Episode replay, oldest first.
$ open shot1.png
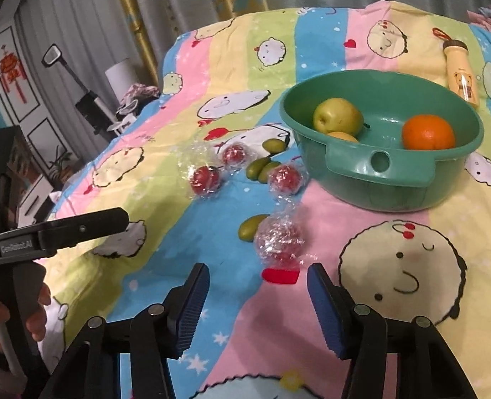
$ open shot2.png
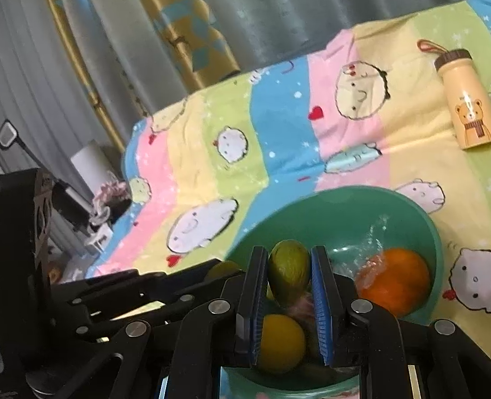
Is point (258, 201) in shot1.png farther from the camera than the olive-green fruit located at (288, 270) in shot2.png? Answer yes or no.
Yes
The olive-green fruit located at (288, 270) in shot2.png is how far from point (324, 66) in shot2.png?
427 millimetres
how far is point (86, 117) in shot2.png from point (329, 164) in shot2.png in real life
1300 millimetres
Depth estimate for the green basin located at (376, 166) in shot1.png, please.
108 millimetres
